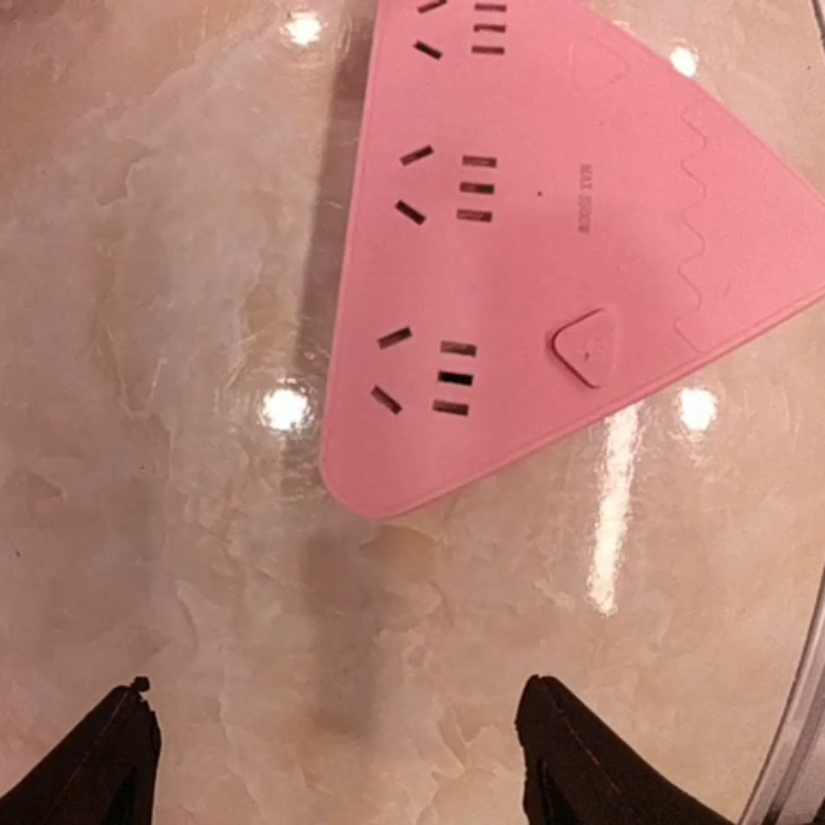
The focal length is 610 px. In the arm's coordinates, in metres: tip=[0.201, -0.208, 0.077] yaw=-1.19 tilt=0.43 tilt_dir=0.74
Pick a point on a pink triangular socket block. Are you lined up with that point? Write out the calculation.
Pink triangular socket block: pixel (571, 231)
Where the gripper would land: (373, 578)
Gap right in the image ~ 0.047 m
Gap up in the image ~ 0.087 m
Image right, in the arm's axes = (cos(yaw), sin(yaw)) = (cos(-1.19), sin(-1.19)) = (0.372, -0.928)
Image up, in the arm's axes = (-sin(yaw), cos(yaw)) = (0.928, 0.372)
Move = gap right * image right + gap up * image up = 0.047 * (0.372, -0.928) + 0.087 * (0.928, 0.372) = (0.098, -0.011) m
Target = tip + move = (0.201, -0.208) + (0.098, -0.011) = (0.299, -0.219) m
Distance to move = sqrt(0.098**2 + (-0.011)**2) = 0.099 m
Lined up (within 0.02 m)? 0.099 >= 0.02, so no
